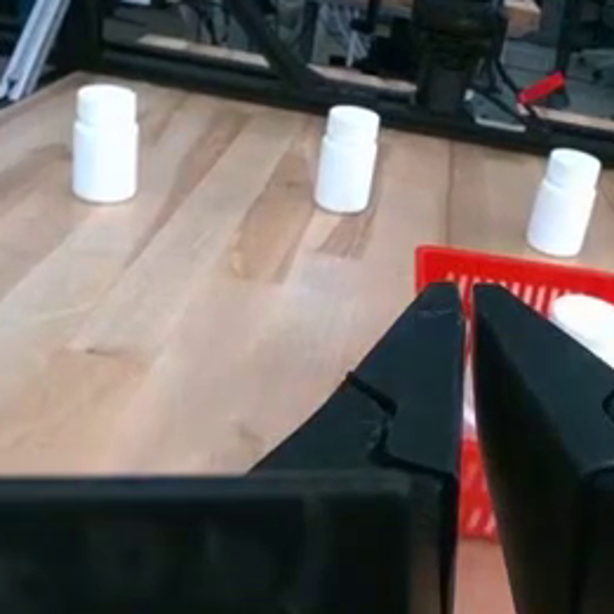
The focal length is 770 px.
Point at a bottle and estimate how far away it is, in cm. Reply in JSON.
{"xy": [109, 102], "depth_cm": 49.7}
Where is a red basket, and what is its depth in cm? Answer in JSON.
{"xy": [537, 281], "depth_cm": 39.8}
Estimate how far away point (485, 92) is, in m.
0.775
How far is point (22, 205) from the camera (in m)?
0.483
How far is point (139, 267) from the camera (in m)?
0.440
